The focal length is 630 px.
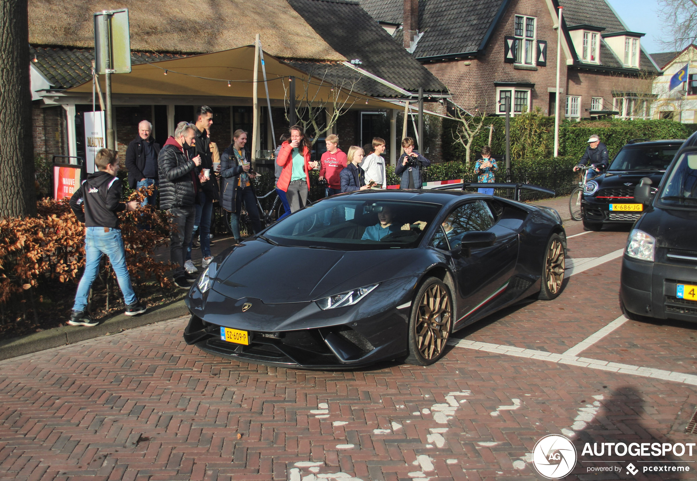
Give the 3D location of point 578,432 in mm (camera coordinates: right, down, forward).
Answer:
(1406, 1177, 3852)

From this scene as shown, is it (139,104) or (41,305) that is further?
(139,104)

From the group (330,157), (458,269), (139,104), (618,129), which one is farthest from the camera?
(618,129)

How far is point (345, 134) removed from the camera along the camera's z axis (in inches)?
929

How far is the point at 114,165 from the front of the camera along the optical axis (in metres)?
6.04

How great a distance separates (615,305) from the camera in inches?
273

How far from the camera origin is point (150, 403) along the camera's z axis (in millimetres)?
4320

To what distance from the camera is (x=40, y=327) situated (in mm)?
5898

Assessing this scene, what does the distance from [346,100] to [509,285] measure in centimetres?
1118

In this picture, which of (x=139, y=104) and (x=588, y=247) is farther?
(x=139, y=104)

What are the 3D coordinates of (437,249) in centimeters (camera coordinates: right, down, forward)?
(76, 8, 536)

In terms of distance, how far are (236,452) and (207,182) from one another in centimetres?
509

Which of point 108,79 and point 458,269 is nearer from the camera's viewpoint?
point 458,269

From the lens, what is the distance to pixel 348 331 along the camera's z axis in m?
4.50

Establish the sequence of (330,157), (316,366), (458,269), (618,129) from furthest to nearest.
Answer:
(618,129)
(330,157)
(458,269)
(316,366)

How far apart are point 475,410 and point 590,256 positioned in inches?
254

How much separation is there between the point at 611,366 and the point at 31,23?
1643cm

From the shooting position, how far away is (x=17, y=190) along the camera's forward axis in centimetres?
641

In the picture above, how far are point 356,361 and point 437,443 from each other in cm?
94

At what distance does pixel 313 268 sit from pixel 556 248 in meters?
3.52

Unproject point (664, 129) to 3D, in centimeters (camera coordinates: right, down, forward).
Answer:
(1777, -624, 3544)

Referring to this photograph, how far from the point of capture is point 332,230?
5.66 meters

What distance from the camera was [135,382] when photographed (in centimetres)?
473
